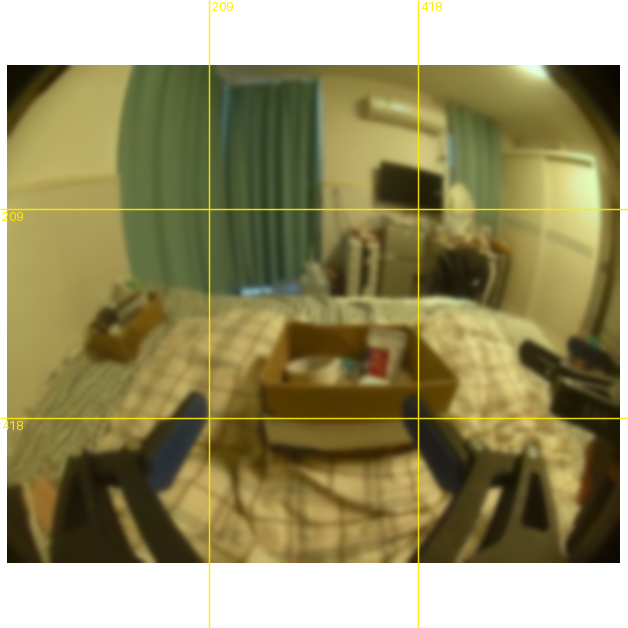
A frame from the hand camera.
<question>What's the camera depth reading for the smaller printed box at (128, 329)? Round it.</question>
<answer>46 centimetres</answer>
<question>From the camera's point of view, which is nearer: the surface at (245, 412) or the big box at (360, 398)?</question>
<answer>the big box at (360, 398)</answer>
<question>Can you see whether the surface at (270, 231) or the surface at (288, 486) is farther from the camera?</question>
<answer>the surface at (270, 231)</answer>
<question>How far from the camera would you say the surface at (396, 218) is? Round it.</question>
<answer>197 centimetres</answer>
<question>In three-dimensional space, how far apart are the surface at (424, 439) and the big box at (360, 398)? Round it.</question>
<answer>14 centimetres</answer>
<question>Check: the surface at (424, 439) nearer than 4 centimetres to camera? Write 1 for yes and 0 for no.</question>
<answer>0</answer>
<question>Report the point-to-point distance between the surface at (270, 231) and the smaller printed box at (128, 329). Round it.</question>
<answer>204 centimetres</answer>
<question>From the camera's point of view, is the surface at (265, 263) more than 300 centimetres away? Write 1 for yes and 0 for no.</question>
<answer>0</answer>
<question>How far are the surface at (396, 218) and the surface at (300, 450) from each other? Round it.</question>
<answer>227 centimetres</answer>
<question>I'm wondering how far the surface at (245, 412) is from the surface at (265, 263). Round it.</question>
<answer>228 centimetres</answer>
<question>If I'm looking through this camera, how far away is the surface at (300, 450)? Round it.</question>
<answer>24 centimetres</answer>
